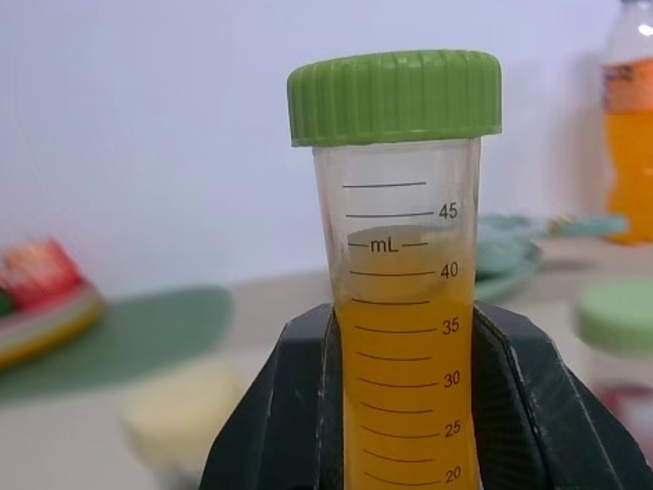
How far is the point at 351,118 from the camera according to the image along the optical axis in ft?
0.247

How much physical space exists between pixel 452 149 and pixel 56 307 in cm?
52.3

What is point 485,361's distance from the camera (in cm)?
8.3

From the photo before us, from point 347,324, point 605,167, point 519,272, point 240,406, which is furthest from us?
point 605,167

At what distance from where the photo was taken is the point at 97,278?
618 millimetres

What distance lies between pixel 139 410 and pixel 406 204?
107 mm

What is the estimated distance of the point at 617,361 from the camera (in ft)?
0.521

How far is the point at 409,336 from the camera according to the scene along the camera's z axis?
8.7cm

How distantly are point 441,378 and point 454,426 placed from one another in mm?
10

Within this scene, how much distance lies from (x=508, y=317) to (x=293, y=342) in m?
0.035

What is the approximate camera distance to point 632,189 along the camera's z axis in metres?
0.515

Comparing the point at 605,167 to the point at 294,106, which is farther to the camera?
the point at 605,167

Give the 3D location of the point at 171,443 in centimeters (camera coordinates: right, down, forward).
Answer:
(-4.1, 5.3, 14.5)

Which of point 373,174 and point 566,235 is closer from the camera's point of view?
point 373,174

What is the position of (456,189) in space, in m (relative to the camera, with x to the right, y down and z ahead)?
(0.020, -0.008, 0.083)

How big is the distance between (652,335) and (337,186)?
0.119 metres

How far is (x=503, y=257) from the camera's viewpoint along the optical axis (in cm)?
44.2

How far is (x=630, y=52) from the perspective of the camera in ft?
1.616

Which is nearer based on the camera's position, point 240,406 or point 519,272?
point 240,406

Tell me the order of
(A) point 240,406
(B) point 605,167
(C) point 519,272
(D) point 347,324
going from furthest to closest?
(B) point 605,167
(C) point 519,272
(D) point 347,324
(A) point 240,406

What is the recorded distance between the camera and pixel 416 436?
0.299ft

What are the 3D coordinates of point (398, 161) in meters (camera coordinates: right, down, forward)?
(0.011, -0.012, 0.080)

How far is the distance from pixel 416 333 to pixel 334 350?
0.013m
